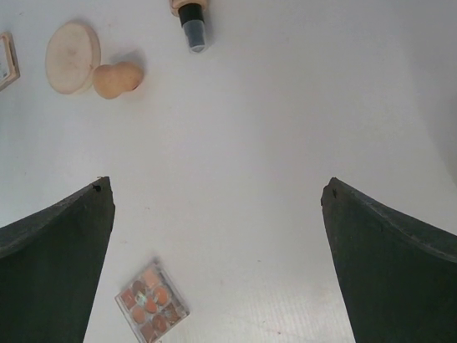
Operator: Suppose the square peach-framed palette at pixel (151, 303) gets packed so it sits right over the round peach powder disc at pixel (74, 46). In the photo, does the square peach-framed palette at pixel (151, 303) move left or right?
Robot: left
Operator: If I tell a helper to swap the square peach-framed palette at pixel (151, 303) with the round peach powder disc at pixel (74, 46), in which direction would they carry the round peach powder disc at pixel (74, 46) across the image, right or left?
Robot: right
